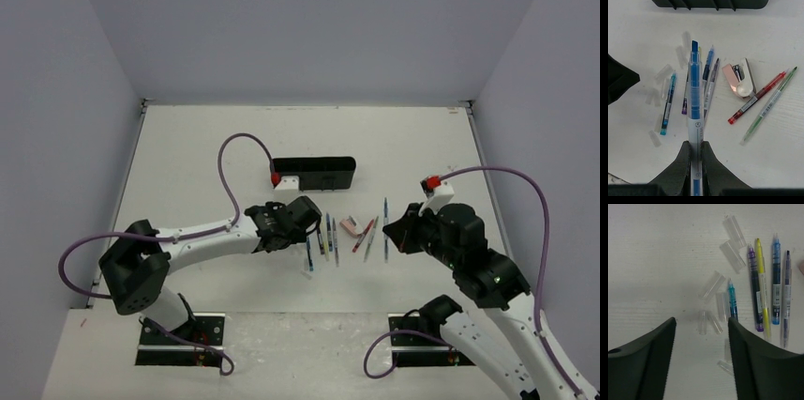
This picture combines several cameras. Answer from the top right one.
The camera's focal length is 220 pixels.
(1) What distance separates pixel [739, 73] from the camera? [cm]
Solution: 35.1
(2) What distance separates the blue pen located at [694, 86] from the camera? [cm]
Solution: 12.5
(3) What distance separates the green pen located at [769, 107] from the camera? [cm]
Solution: 33.8
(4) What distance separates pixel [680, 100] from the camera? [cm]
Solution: 40.3
